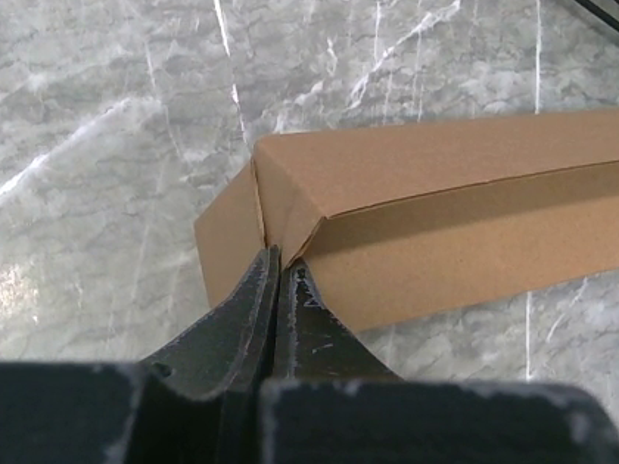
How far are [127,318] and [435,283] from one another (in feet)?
0.39

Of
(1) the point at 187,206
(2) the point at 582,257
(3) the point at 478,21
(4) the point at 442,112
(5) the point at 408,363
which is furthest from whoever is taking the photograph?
(3) the point at 478,21

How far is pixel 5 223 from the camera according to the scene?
0.21m

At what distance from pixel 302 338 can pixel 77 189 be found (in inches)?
6.49

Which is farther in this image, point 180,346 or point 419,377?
point 419,377

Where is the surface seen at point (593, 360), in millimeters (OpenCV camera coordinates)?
(149, 67, 305)

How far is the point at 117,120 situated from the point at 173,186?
0.04 meters

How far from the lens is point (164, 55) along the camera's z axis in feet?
0.82

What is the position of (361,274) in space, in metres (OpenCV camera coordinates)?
(0.016, 0.013, 0.174)

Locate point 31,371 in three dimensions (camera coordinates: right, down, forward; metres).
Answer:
(-0.017, 0.008, 0.035)

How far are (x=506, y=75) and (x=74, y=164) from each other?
0.765 feet

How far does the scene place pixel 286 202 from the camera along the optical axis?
0.457ft

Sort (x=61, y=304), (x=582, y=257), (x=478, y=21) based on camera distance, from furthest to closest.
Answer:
(x=478, y=21) → (x=61, y=304) → (x=582, y=257)

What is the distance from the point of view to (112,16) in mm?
243

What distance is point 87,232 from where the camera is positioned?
224 millimetres

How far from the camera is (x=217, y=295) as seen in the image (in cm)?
20.3

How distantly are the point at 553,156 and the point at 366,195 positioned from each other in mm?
63

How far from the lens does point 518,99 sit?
0.32 metres

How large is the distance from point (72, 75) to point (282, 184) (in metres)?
0.14

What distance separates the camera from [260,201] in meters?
0.15

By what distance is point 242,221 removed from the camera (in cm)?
16.6

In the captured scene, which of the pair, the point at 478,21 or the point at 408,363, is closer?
the point at 408,363
